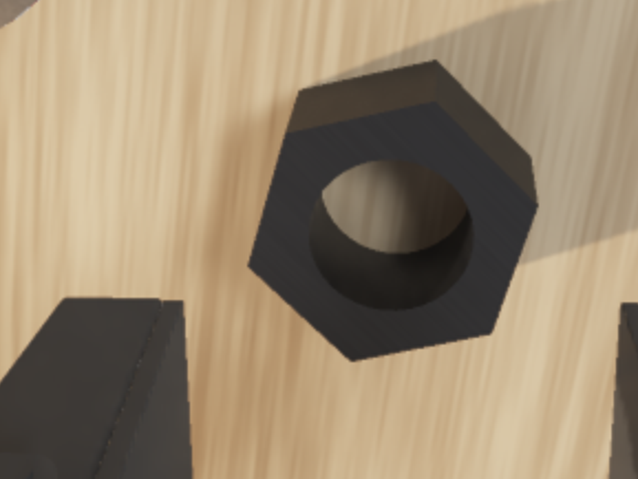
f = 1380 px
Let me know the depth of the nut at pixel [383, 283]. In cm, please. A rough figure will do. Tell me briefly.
Close to 18 cm.
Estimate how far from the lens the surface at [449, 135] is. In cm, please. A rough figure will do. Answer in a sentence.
The surface at [449, 135] sits about 16 cm away.
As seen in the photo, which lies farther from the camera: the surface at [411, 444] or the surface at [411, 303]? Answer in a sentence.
It's the surface at [411, 444].
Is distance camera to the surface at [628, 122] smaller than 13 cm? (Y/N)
N.
